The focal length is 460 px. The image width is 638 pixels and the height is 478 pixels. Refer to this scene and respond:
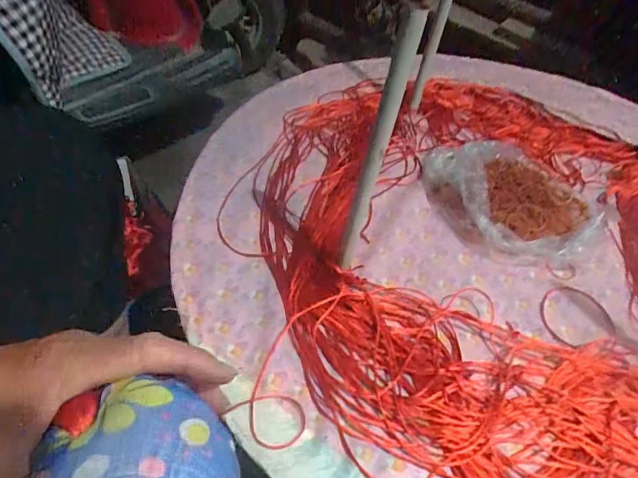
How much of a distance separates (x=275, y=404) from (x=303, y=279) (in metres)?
0.129

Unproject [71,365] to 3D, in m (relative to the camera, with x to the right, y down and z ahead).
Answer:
(-0.120, 0.062, 0.224)

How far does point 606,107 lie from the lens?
726 mm

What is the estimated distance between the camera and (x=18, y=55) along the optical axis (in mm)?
655

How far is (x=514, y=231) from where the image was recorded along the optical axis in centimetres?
53.6

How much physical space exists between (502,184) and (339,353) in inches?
11.91

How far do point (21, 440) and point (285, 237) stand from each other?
1.118 feet

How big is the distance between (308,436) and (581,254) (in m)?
0.359

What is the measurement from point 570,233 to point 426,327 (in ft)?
0.724

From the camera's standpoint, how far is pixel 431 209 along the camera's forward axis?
0.567m

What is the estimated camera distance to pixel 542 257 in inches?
20.24

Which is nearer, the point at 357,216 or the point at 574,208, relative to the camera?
the point at 357,216

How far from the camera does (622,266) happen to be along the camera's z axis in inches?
20.14

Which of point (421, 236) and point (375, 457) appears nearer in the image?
point (375, 457)

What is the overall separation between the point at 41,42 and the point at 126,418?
0.660 metres

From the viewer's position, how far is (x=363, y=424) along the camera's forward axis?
1.280ft

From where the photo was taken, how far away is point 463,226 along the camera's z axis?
1.744 feet

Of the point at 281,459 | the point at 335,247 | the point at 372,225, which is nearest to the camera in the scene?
the point at 281,459

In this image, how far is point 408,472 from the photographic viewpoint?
0.370m

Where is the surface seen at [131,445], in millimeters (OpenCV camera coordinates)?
(-79, 87, 193)

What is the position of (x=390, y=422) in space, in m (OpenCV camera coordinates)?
(0.061, 0.157, 0.392)

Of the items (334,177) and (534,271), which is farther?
(334,177)

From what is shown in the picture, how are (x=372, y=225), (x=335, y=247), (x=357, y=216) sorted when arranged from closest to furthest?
(x=357, y=216), (x=335, y=247), (x=372, y=225)
